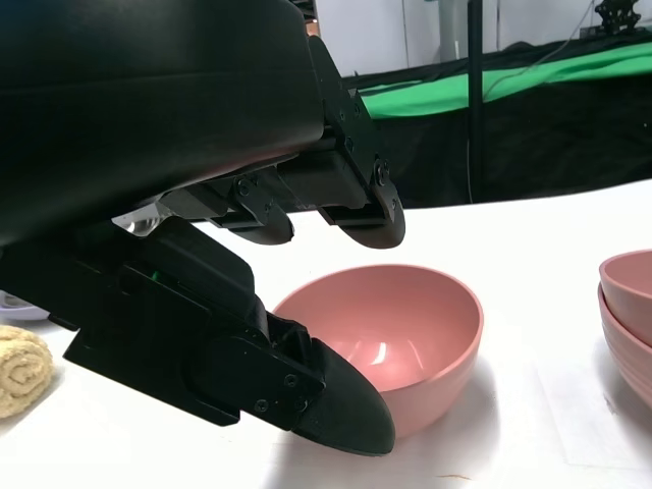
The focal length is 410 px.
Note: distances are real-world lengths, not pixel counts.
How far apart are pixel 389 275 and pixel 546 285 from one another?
0.154 m

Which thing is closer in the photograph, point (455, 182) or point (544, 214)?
point (544, 214)

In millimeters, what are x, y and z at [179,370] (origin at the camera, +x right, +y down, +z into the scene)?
(-31, 26, 83)

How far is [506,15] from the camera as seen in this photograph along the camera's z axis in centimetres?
167.7

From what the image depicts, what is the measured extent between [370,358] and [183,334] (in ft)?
0.576

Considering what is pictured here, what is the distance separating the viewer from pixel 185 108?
6.5 centimetres

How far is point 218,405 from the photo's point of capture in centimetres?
8.8

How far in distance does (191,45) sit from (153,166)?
0.021 meters

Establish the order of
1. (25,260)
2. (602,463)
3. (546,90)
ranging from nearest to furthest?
(25,260) → (602,463) → (546,90)

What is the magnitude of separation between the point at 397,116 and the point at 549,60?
1.365ft

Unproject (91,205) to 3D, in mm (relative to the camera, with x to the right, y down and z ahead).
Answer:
(-36, -6, 61)

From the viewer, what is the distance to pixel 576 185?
29.69 inches

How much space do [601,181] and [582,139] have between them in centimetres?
8.9

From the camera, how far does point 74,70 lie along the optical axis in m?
0.054

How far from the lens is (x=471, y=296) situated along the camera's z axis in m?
0.202

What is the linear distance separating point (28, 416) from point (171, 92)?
291 millimetres

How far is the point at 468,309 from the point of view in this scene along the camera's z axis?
0.668 feet

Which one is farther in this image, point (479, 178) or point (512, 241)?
point (479, 178)

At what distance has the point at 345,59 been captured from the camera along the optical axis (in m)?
1.970

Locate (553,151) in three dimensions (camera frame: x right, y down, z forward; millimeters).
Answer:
(413, -174, 747)

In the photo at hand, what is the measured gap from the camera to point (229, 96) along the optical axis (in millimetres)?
72

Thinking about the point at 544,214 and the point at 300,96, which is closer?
the point at 300,96

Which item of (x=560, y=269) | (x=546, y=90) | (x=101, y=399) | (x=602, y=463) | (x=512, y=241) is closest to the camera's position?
(x=602, y=463)
